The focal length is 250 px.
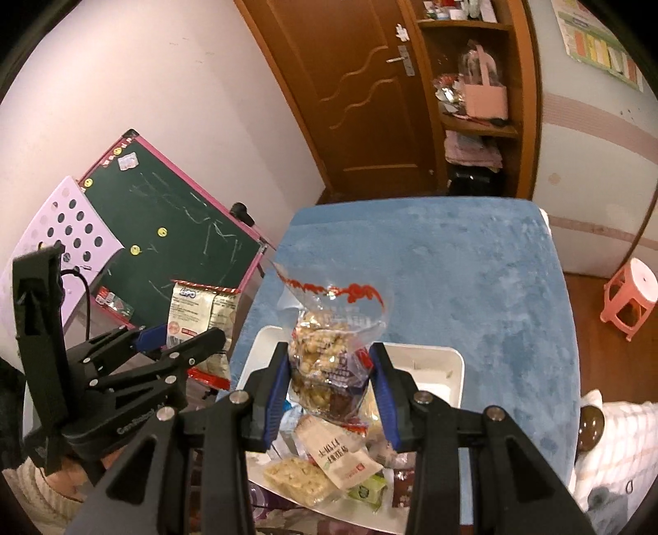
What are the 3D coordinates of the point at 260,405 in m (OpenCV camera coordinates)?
(-0.023, 0.040, 0.073)

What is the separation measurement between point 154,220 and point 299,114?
4.084 feet

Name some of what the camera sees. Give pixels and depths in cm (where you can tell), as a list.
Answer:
- blue cloth [472, 280]: 41.1 cm
- pink stool [629, 296]
- dark packet [403, 487]: 23.6 cm
- chalkboard [180, 246]: 68.3 cm
- rice bar [300, 477]: 25.0 cm
- beige packet [341, 452]: 26.4 cm

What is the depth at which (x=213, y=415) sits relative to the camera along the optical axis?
0.211 ft

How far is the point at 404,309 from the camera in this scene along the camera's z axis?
431mm

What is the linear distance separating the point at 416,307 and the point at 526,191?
766 mm

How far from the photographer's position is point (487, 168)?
3.073ft

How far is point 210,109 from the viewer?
87.3cm

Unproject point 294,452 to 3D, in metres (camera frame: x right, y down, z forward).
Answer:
(-0.054, 0.256, 0.318)

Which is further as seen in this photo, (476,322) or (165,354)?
(476,322)

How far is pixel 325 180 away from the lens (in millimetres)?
1821

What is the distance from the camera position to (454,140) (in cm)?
101.1

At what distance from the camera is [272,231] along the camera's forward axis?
4.638ft

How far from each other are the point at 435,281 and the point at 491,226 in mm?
201

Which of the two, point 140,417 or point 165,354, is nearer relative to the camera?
point 140,417

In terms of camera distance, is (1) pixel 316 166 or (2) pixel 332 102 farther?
(1) pixel 316 166

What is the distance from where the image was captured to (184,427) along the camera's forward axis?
62 mm

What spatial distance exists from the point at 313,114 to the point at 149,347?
5.498 feet
